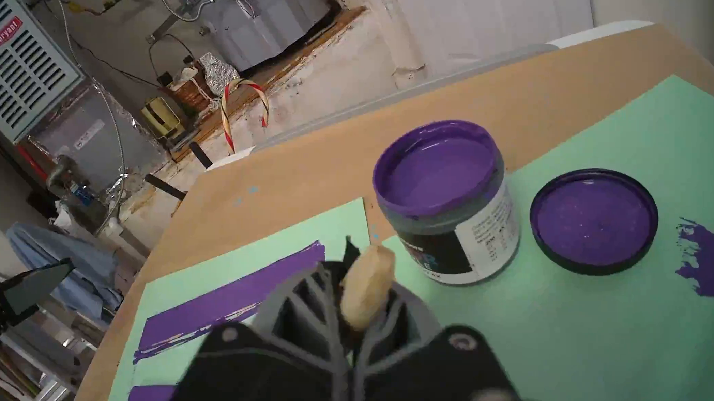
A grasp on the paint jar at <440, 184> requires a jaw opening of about 6 centimetres.
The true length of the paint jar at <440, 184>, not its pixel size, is 10 centimetres.
